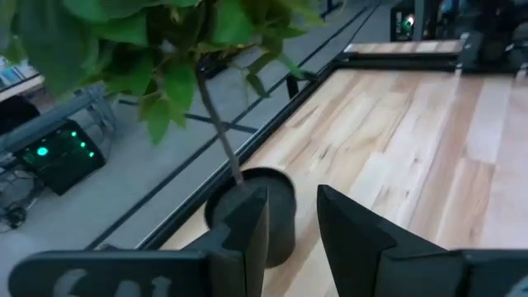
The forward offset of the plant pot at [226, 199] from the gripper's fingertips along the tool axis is 23.3 cm.
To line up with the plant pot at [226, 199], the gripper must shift left.
